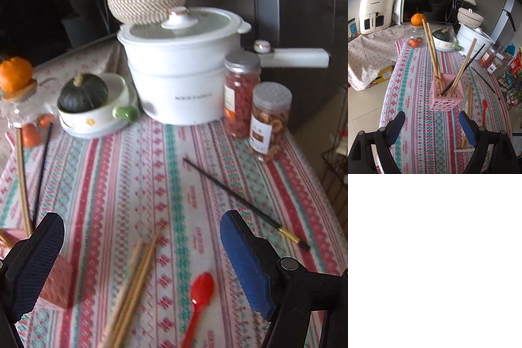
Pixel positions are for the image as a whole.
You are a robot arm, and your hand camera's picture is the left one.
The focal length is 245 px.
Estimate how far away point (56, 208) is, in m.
0.385
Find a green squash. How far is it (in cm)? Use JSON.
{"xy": [90, 101], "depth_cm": 46.0}
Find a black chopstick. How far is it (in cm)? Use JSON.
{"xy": [243, 201], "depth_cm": 32.5}
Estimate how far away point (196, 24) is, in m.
0.402
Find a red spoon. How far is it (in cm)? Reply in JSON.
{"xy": [196, 298], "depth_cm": 23.9}
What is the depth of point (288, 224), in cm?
28.2
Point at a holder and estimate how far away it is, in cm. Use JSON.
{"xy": [57, 281], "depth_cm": 25.4}
